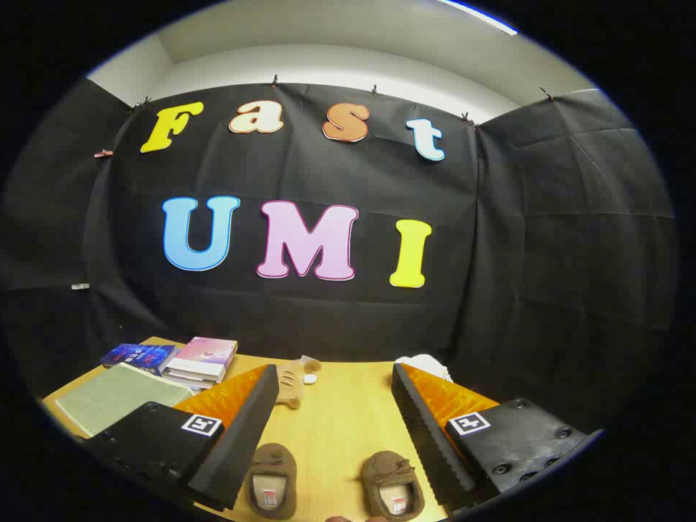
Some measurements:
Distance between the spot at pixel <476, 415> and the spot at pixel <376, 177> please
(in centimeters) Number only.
95.1
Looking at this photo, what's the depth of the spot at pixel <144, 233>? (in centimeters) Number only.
71.6
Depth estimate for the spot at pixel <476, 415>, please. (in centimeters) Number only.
6.2
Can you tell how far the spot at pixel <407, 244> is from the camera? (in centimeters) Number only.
93.3
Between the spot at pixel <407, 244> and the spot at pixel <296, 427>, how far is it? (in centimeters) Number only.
81.3
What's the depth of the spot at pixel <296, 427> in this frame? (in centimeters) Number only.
39.2
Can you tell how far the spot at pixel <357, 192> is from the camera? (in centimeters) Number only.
88.4
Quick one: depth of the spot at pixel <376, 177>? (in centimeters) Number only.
89.8
